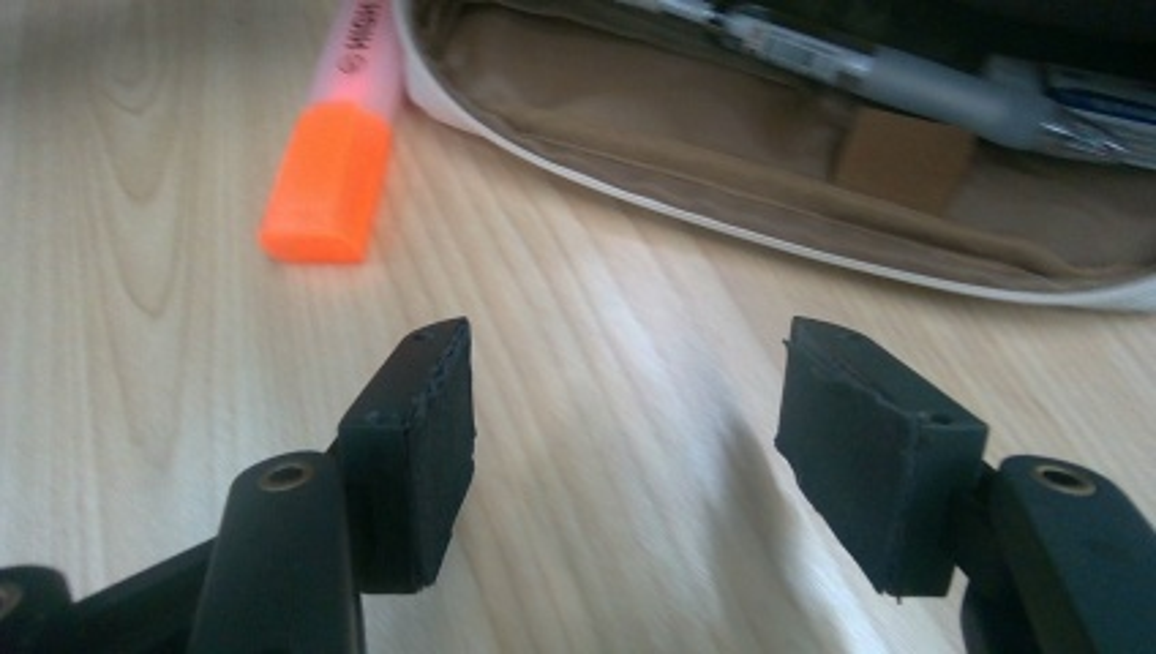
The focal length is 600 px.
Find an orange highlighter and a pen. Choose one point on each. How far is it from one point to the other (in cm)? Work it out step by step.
Orange highlighter: at (331, 178), depth ≈ 14.4 cm
Pen: at (1012, 115), depth ≈ 13.2 cm
Gap across the image ≈ 15.8 cm
Depth gap = 14.4 - 13.2 = 1.2 cm
Total distance = sqrt(gap across the image^2 + depth gap^2) = sqrt(15.8^2 + 1.2^2) = 15.8 cm
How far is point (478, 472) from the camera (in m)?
0.122
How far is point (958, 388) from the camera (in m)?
0.125
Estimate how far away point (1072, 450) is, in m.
0.118
